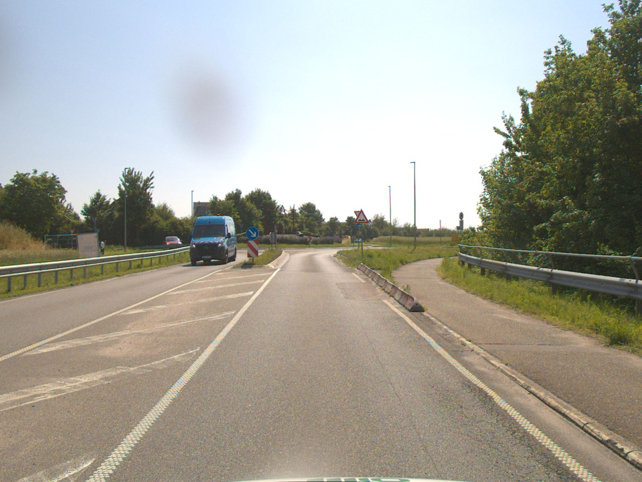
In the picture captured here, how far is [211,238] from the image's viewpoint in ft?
117

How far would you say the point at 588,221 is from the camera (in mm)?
14964

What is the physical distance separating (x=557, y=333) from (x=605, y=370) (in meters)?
3.00

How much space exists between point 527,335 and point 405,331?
6.20 feet

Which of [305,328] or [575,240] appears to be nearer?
[305,328]

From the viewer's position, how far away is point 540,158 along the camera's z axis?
24668mm

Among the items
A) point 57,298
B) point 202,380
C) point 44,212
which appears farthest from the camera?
point 44,212

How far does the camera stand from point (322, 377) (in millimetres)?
7145

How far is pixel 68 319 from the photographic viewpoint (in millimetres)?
11861

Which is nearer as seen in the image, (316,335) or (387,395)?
(387,395)

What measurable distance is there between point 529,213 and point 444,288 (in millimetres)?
5581

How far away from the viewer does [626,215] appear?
14125mm

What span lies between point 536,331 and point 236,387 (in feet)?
19.3

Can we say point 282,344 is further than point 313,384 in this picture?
Yes

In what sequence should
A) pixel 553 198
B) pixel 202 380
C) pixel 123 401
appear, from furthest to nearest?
1. pixel 553 198
2. pixel 202 380
3. pixel 123 401

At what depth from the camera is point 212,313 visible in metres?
12.6

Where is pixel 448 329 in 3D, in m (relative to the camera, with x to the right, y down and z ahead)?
(2.10, 1.39, 10.65)

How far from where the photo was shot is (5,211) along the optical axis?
6385 cm

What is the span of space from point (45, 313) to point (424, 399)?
29.9ft

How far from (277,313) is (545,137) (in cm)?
1151

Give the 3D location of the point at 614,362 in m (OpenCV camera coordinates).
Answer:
(3.57, 1.41, 7.87)

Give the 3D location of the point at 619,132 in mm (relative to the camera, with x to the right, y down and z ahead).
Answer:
(6750, -2340, 14607)

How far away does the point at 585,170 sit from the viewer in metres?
17.9
